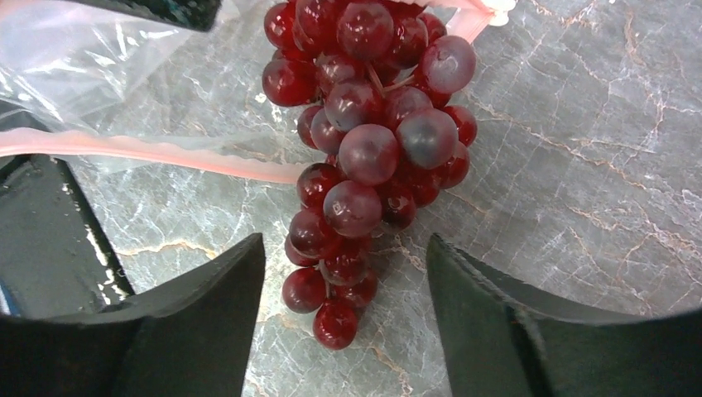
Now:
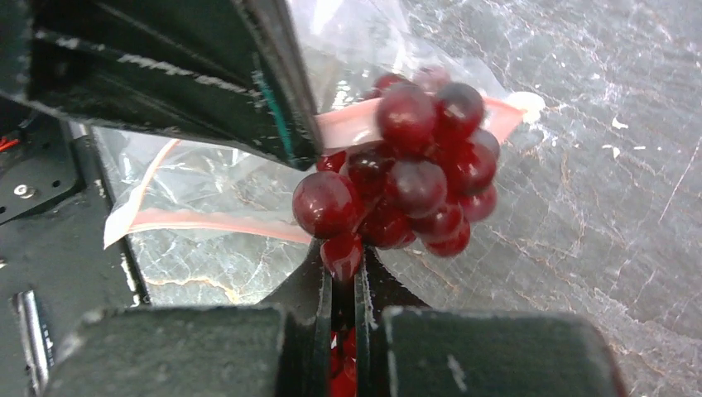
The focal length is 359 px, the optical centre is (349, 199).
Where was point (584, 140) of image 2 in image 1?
out of view
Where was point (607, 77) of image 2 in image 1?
out of view
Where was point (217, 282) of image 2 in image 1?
[195, 243]
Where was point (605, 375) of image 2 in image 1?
on the gripper
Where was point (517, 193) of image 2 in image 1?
[563, 77]
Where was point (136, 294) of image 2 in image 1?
[108, 268]
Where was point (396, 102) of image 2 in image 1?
out of view
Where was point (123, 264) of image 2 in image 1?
[89, 236]
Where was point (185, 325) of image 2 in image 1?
on the gripper
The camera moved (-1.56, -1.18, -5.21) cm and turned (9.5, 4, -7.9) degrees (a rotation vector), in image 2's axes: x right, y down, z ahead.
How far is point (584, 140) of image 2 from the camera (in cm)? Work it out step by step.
Match in image 1: out of view, so can't triangulate
Depth ≈ 26.1 cm
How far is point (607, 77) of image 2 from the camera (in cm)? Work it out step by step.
Match in image 1: out of view, so can't triangulate
Depth ≈ 28.1 cm
